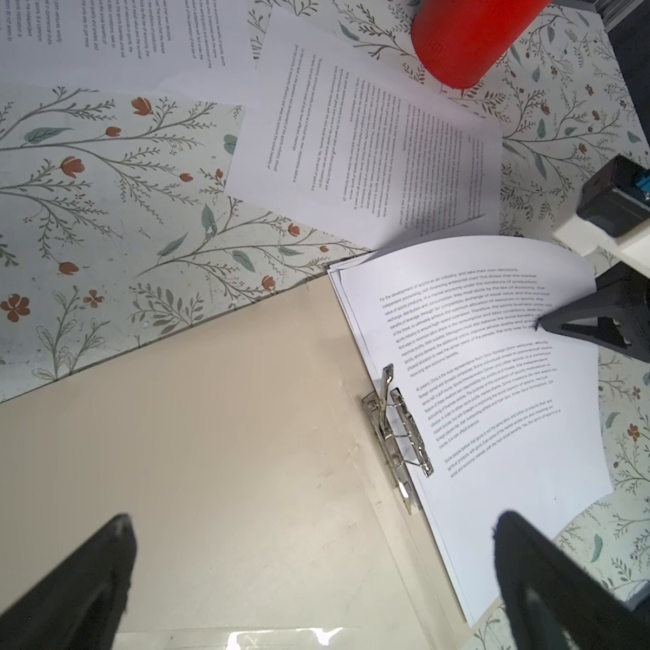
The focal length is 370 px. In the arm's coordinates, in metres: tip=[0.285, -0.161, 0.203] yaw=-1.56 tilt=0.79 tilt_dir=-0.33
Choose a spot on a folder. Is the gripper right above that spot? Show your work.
Folder: at (225, 434)
Spot straight below the gripper: (226, 468)
Gap right in the picture ≈ -0.003 m
Gap up in the picture ≈ 0.022 m
Picture right, in the arm's axes = (cos(yaw), sin(yaw)) = (cos(-1.56), sin(-1.56)) = (0.011, -1.000)
Picture up, in the arm's axes = (-sin(yaw), cos(yaw)) = (1.000, 0.011)
Move = gap right × picture right + gap up × picture up = -0.003 × (0.011, -1.000) + 0.022 × (1.000, 0.011) = (0.022, 0.003) m
New position = tip + move = (0.285, -0.161) + (0.022, 0.003) = (0.307, -0.158) m
Length of the move = √(0.022² + 0.003²) = 0.022 m
Lined up (within 0.02 m)? 0.022 ≥ 0.02, so no
